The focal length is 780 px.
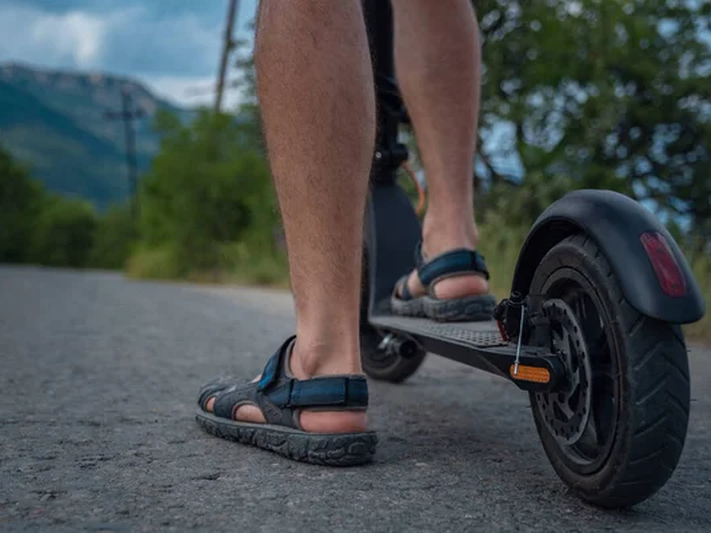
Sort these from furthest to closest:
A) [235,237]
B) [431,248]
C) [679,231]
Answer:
1. [235,237]
2. [679,231]
3. [431,248]

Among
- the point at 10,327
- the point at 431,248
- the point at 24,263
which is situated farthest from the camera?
the point at 24,263

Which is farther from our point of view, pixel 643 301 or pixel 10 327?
pixel 10 327

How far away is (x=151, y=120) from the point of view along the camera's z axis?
41.4 feet

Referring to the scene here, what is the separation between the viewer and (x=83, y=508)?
1.09 m

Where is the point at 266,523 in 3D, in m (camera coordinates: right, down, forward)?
(-0.12, 0.34, 1.05)

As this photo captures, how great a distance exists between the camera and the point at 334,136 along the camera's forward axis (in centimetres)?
140

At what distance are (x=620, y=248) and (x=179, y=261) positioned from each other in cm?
1171

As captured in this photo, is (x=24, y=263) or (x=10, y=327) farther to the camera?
(x=24, y=263)

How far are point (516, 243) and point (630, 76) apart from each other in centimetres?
165

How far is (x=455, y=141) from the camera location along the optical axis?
2.02m

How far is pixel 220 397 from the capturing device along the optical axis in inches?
62.4

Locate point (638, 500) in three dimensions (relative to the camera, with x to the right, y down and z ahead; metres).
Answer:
(0.39, 0.33, 1.10)

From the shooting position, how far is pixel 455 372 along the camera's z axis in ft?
8.70

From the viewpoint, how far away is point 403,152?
7.69 feet

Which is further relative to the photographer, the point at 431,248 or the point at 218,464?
the point at 431,248

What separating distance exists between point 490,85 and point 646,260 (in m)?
5.42

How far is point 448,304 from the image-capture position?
5.86 feet

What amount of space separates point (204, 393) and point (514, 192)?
14.9 feet

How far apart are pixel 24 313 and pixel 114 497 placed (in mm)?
3631

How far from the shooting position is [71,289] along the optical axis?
7618 millimetres

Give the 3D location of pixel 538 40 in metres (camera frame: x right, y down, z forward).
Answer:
(1.42, -1.76, 6.15)

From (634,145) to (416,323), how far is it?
14.8ft
